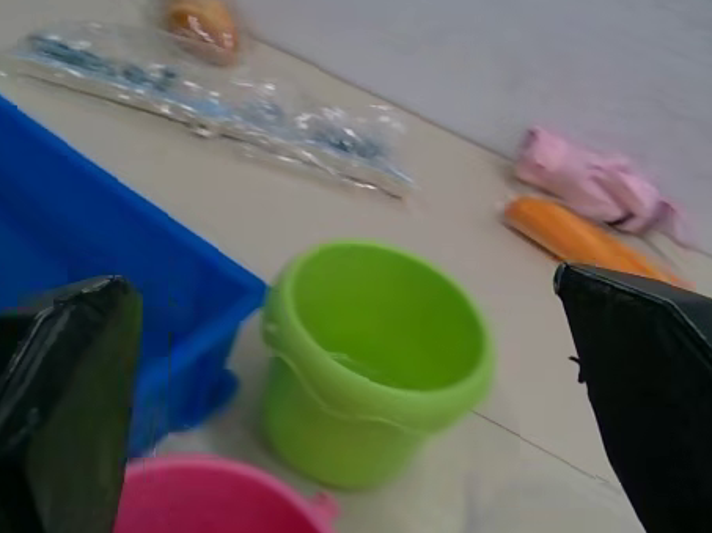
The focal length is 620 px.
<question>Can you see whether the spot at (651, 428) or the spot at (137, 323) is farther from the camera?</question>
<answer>spot at (137, 323)</answer>
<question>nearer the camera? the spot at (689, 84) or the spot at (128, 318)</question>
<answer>spot at (128, 318)</answer>
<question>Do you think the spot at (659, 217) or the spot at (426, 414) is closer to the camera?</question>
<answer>spot at (426, 414)</answer>
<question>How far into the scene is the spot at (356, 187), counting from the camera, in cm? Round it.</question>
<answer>54</answer>
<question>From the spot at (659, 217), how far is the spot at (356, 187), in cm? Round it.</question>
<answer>31</answer>
